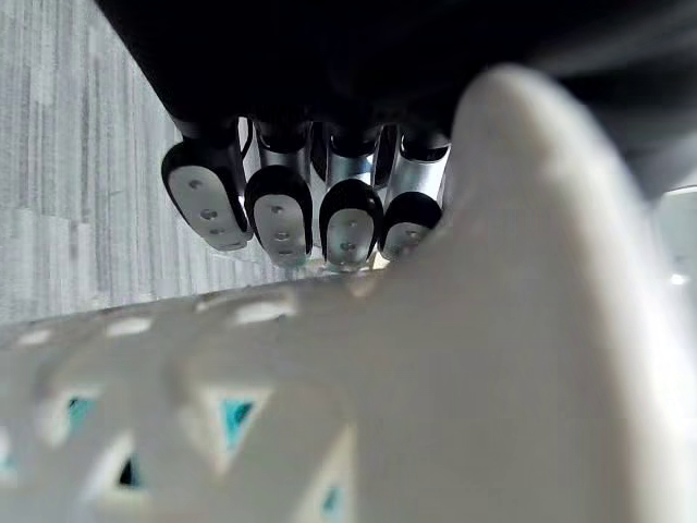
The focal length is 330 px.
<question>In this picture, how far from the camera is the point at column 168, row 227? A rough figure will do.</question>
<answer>Roughly 816 millimeters.</answer>
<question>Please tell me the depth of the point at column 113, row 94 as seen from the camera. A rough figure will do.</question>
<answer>Roughly 715 millimeters.</answer>
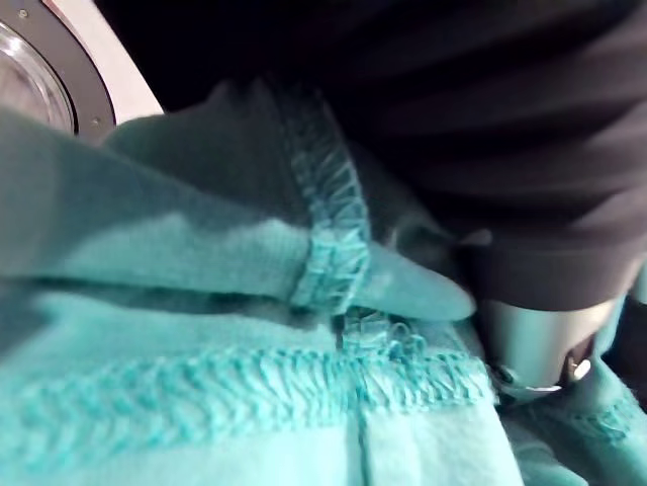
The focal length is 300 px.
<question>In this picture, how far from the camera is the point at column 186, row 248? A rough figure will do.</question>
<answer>Roughly 67 millimeters.</answer>
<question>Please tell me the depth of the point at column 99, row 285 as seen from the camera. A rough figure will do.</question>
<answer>Roughly 65 millimeters.</answer>
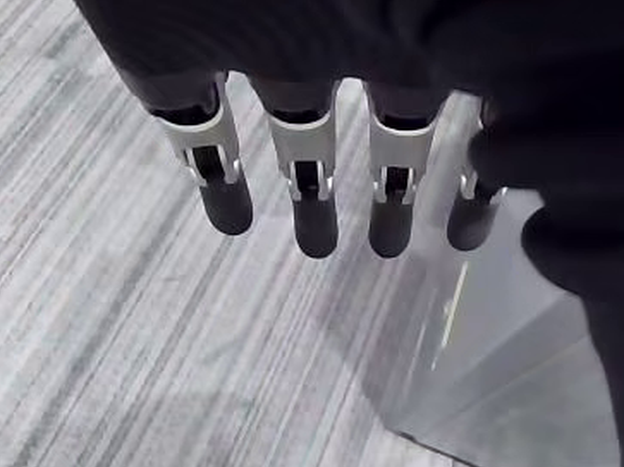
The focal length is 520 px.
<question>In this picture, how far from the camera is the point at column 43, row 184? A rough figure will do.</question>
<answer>Roughly 654 millimeters.</answer>
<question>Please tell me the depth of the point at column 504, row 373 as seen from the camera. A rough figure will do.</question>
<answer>Roughly 310 millimeters.</answer>
